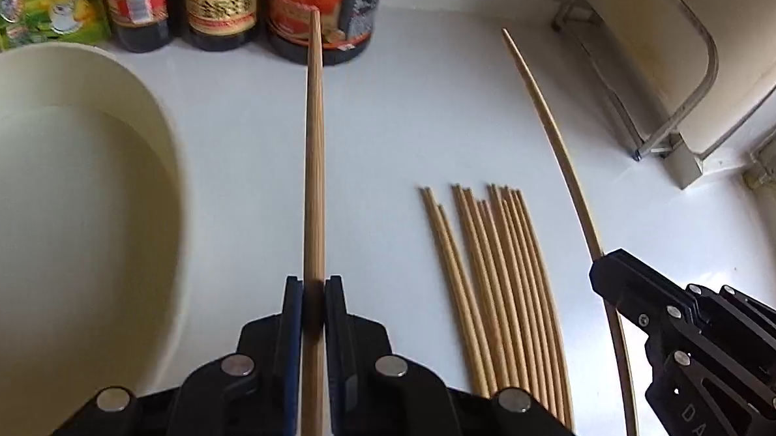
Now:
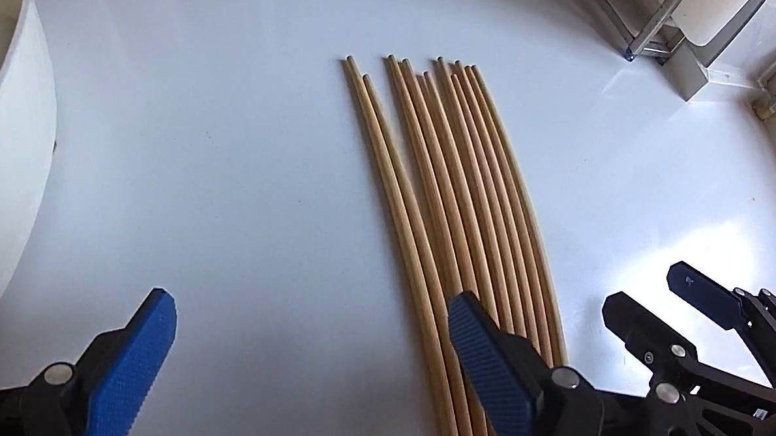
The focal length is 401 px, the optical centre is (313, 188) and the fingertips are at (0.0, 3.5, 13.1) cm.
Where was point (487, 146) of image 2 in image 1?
[526, 261]
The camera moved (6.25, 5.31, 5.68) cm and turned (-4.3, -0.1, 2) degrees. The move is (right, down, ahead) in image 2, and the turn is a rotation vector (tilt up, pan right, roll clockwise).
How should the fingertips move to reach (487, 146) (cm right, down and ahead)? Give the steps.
Match in image 1: (526, 261)
Lens distortion: too large to triangulate
Depth: about 21.0 cm
Right of the camera: about 9.8 cm
Down from the camera: about -2.3 cm
From the fingertips = (right, down, depth) - fingertips = (9.8, -2.3, 21.0) - (0.0, 3.5, 13.1) = (9.8, -5.8, 7.9) cm
Between the fingers? no
